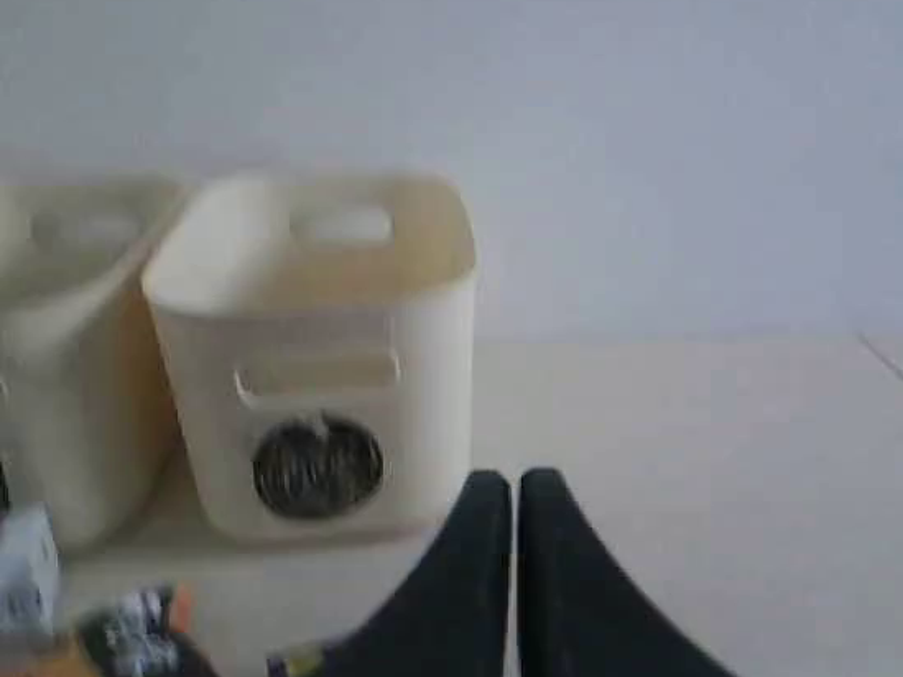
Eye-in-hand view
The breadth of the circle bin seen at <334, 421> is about 157 mm.
